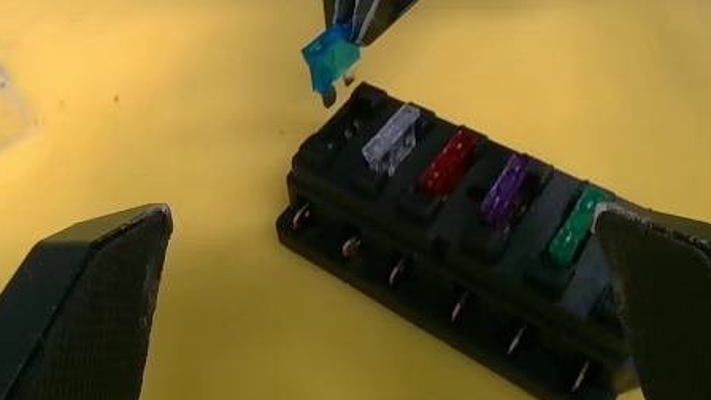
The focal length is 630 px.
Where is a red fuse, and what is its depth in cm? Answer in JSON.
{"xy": [441, 175], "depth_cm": 15.5}
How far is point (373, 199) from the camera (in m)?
0.157
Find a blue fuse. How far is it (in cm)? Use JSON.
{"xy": [332, 53], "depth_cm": 14.4}
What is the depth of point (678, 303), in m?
0.078
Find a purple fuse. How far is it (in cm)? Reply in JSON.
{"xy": [499, 207], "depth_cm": 14.7}
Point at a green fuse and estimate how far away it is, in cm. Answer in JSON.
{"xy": [568, 238], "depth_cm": 14.0}
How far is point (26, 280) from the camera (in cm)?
7.1
